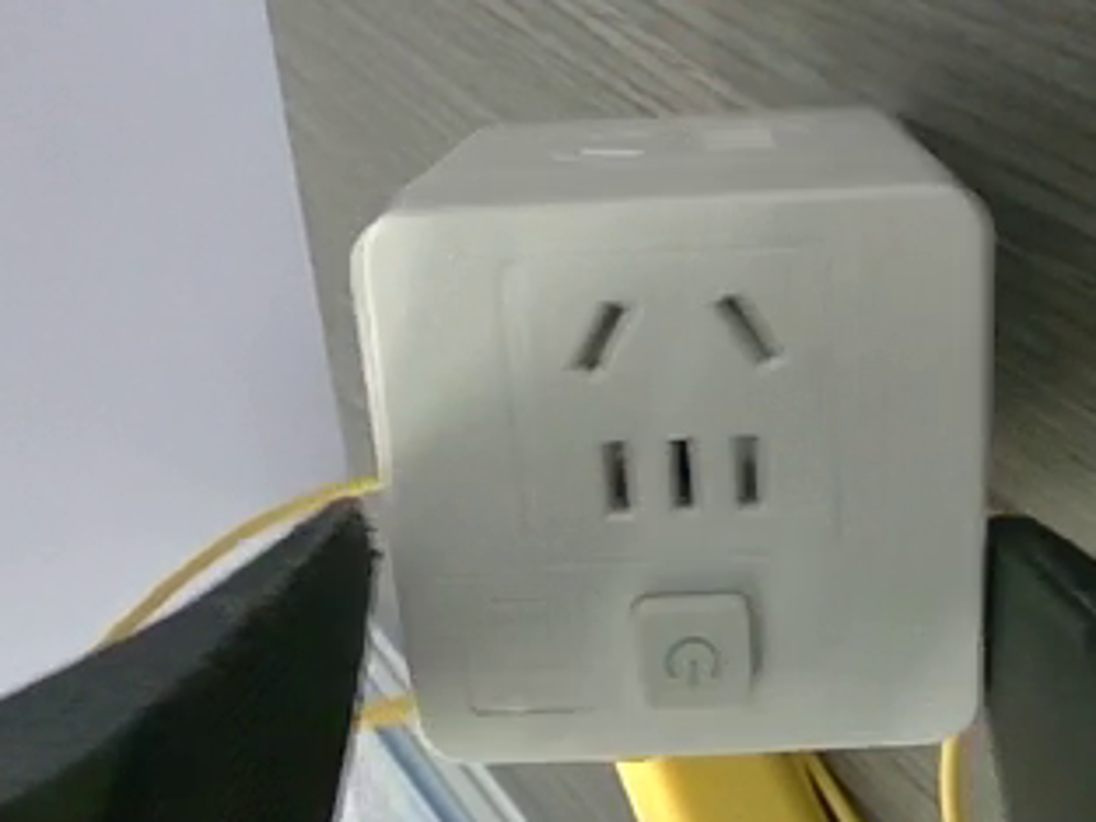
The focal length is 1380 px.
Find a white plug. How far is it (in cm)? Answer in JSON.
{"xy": [681, 351], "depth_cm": 12.8}
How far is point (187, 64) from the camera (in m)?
0.410
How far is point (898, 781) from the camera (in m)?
0.241
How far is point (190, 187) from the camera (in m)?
0.430
